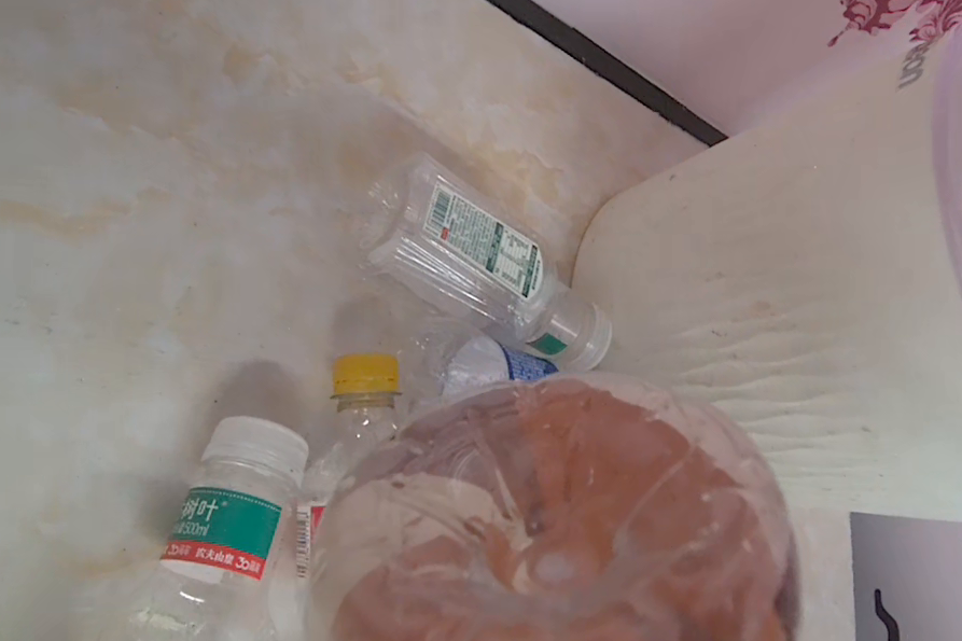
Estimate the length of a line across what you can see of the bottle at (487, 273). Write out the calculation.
Actual size ≈ 5.2 cm
Endpoints: (458, 314), (518, 230)
Apparent size = √((518 - 458)² + (314 - 230)²) = 103 px
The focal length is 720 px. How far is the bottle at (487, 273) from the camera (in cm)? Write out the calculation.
Depth = focal length · actual size / apparent size = 720 · 5.2 / 103 = 36.3 cm
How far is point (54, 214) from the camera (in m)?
0.293
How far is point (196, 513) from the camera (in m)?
0.281
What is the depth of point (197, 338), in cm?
32.4
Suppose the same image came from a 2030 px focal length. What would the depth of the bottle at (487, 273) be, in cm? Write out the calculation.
Depth = focal length · actual size / apparent size = 2030 · 5.2 / 103 = 102.5 cm
